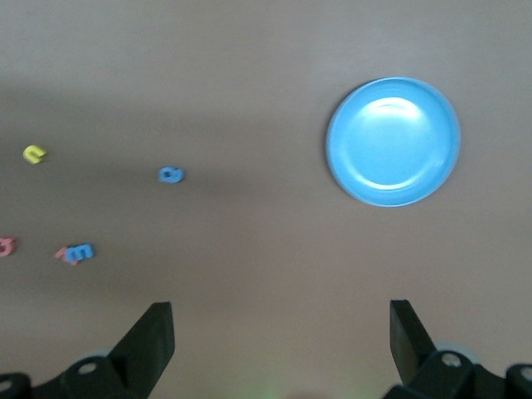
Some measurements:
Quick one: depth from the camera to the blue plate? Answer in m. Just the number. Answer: 0.569
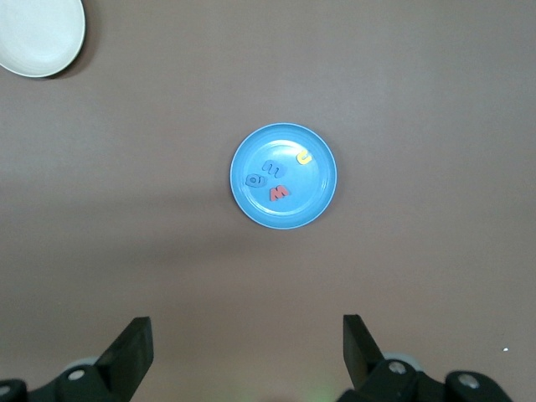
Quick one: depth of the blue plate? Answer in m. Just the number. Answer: 0.613
